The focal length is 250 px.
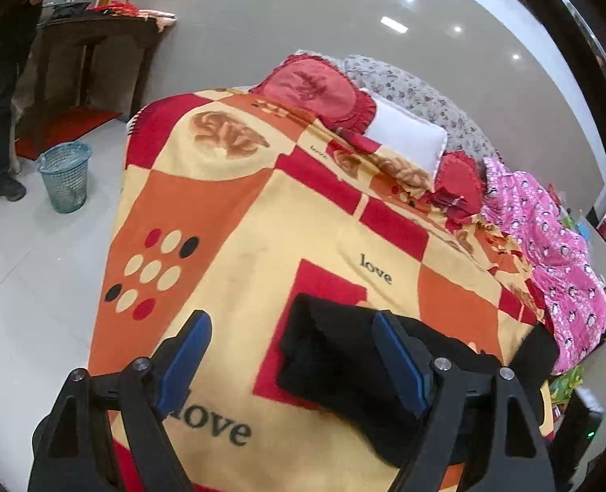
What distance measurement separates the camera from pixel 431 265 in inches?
13.99

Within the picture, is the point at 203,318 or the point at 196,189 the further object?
the point at 196,189

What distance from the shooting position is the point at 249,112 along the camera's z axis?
58.3 centimetres

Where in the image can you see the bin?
(66,176)

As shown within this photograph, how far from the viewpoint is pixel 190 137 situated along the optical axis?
399 mm

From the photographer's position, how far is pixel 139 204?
345 mm

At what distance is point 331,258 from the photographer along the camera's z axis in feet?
0.96

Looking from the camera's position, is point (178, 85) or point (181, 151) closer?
point (181, 151)

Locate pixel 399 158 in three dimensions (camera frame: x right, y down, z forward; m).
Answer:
(0.324, -0.291, 0.747)

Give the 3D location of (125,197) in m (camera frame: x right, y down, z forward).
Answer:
(-0.313, -0.087, 0.351)

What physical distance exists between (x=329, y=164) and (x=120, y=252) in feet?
1.71

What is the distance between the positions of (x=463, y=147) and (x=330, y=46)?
2.593 ft

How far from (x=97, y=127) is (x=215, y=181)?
1568 millimetres

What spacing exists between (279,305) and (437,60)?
1340 millimetres

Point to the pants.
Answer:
(337, 366)

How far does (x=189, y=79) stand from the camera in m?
1.13

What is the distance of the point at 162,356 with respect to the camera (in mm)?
72

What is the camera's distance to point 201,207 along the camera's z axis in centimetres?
33.1

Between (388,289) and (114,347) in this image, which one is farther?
(388,289)
